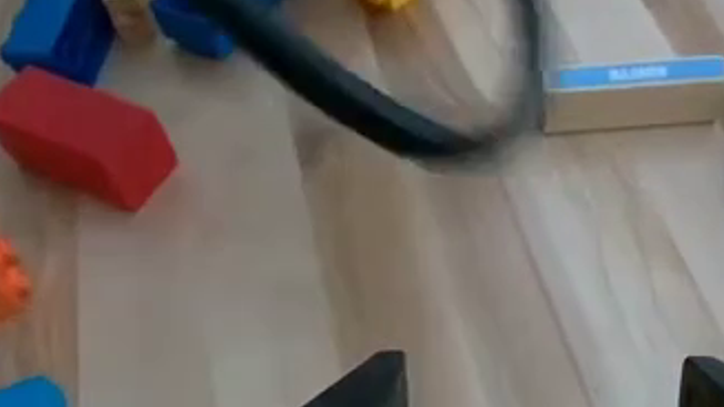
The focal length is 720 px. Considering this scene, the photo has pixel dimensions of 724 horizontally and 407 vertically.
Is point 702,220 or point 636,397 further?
point 702,220

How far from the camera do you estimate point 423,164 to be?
0.293 meters

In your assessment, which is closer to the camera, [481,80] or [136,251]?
[136,251]

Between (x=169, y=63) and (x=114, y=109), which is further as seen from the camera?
(x=169, y=63)

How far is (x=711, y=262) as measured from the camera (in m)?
0.249

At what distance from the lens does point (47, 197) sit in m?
0.308

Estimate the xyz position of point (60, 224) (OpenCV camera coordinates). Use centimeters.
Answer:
(-11.4, 0.9, 29.9)

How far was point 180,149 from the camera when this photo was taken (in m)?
0.315

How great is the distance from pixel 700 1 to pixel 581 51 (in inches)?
2.79

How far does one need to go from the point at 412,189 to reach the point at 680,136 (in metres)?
0.115

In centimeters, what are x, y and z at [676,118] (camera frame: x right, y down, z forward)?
(13.1, -3.6, 28.5)

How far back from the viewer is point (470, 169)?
0.289 m

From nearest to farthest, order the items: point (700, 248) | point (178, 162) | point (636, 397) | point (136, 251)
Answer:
point (636, 397), point (700, 248), point (136, 251), point (178, 162)

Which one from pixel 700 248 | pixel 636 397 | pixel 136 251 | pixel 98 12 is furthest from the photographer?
pixel 98 12

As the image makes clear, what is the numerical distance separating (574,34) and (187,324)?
21.1 cm

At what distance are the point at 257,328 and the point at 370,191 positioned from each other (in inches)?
2.75

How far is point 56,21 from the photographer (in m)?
0.321

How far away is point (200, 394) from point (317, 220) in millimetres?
78

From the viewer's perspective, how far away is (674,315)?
239 mm

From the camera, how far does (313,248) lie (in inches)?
10.88

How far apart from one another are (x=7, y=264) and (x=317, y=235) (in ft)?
0.355

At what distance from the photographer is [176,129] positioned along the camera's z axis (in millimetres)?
322

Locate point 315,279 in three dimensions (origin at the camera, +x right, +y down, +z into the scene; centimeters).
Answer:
(-1.6, 2.8, 26.8)
